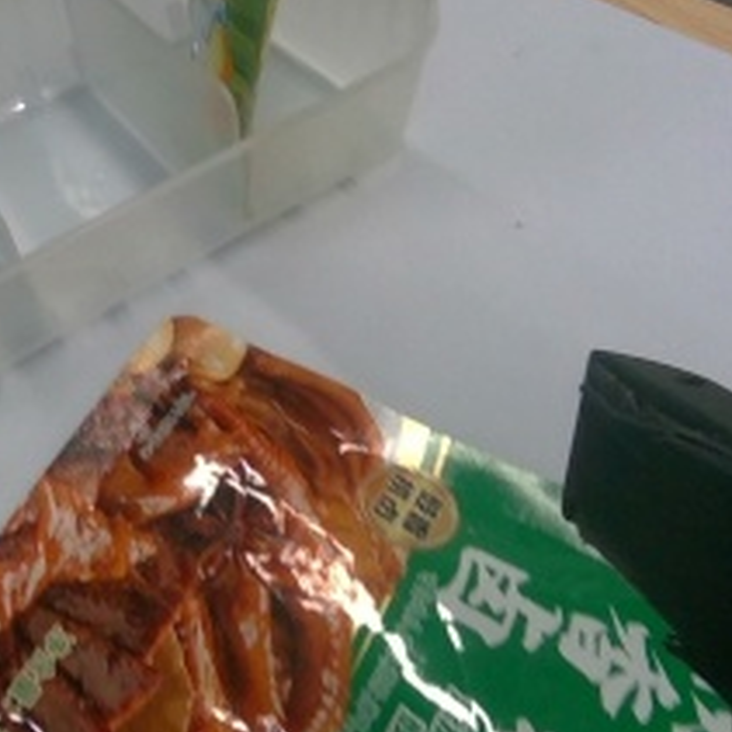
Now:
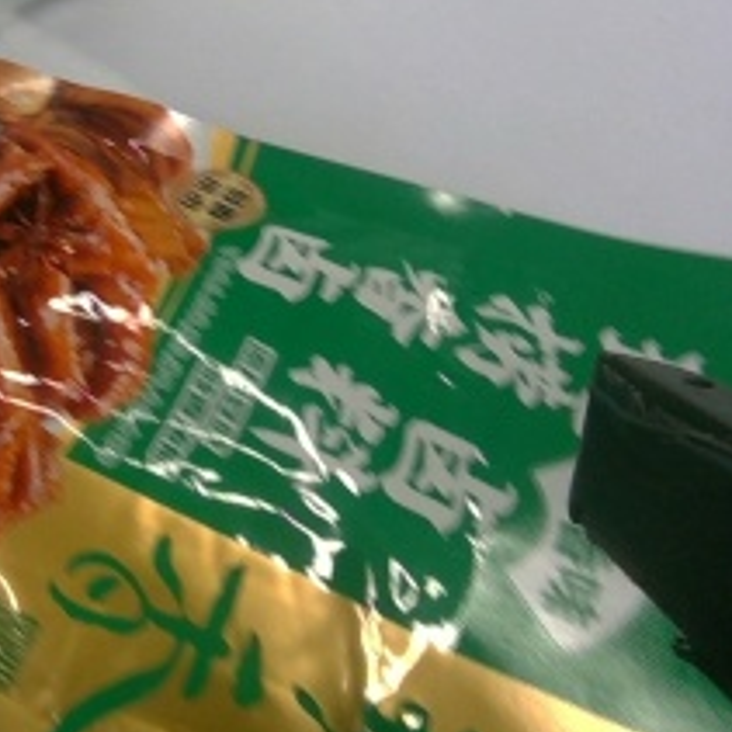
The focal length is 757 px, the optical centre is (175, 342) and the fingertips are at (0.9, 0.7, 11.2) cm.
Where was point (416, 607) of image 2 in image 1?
out of view
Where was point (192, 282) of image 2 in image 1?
[390, 611]
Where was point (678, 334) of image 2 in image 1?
out of view
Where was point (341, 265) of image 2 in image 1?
[543, 606]
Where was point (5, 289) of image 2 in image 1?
[204, 593]
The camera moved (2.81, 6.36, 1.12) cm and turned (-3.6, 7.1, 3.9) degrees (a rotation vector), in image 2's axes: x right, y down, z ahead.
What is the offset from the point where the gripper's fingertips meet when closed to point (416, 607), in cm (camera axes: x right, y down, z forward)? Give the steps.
In image 1: out of view, so can't triangulate
Depth: about 14.1 cm
Right of the camera = (x - centre x) * depth / focal length = (416 - 175) * 14.1 / 757 = 4.5 cm
Down from the camera = (y - centre y) * depth / focal length = (607 - 342) * 14.1 / 757 = 4.9 cm
Offset = (right, down, depth) - fingertips = (4.5, 4.9, 14.1) - (0.9, 0.7, 11.2) = (3.6, 4.2, 2.9) cm
Between the fingers? no
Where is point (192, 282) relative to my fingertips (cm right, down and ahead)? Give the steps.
In image 1: (390, 611)
Lens distortion: small
Without the rotation = (390, 611) rotated by (3.6, -7.1, -3.9) degrees = (304, 541)
Shift in y = 541 - 282 = 259 px
Pixels from centre = 541 - 342 = 199 px
Depth = (focal length * move down - pixels from centre * move ahead) / shift = (757 * 6.36 - 199 * 1.12) / 259 = (4814.52 - 222.88) / 259 = 4591.64 / 259 = 17.7 cm
Right of the camera = (x - centre x) * depth / focal length = (192 - 175) * 17.7 / 757 = 0.4 cm
Down from the camera = (y - centre y) * depth / focal length = (282 - 342) * 17.7 / 757 = -1.4 cm
Offset = (right, down, depth) - fingertips = (0.4, -1.4, 17.7) - (0.9, 0.7, 11.2) = (-0.5, -2.1, 6.5) cm
Between the fingers? no
